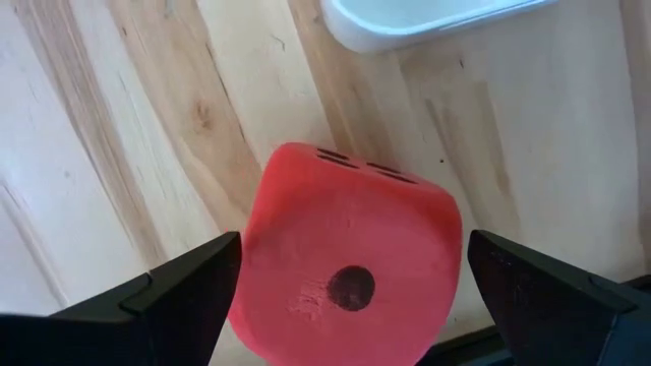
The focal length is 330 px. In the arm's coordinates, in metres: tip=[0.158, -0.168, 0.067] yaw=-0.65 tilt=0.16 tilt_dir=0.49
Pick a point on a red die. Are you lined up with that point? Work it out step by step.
Red die: at (351, 262)
Spot straight below the gripper: (358, 243)
Error right in the image ≈ -0.002 m
Error up in the image ≈ -0.005 m
Image right, in the arm's axes = (cos(yaw), sin(yaw)) = (cos(-0.65), sin(-0.65)) = (0.796, -0.605)
Image up, in the arm's axes = (-sin(yaw), cos(yaw)) = (0.605, 0.796)
Move = error right × image right + error up × image up = -0.002 × (0.796, -0.605) + (-0.005) × (0.605, 0.796) = (-0.005, -0.003) m
New position = tip + move = (0.158, -0.168) + (-0.005, -0.003) = (0.153, -0.171) m
Distance to move = √((-0.005)² + (-0.003)²) = 0.006 m
Lined up (within 0.02 m)? 0.006 < 0.02, so yes
